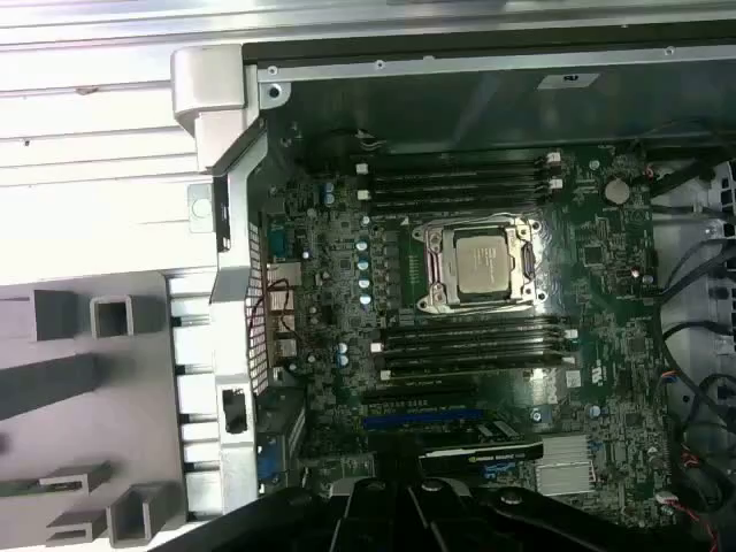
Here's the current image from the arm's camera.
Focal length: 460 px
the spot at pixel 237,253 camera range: 22.0 cm
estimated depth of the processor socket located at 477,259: 35.3 cm
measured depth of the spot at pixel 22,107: 37.4 cm
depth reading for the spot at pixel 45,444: 35.7 cm
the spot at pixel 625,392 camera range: 35.9 cm
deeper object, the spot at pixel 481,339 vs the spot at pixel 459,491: The spot at pixel 481,339
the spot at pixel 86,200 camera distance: 37.3 cm
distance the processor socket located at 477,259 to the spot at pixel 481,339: 6.3 cm
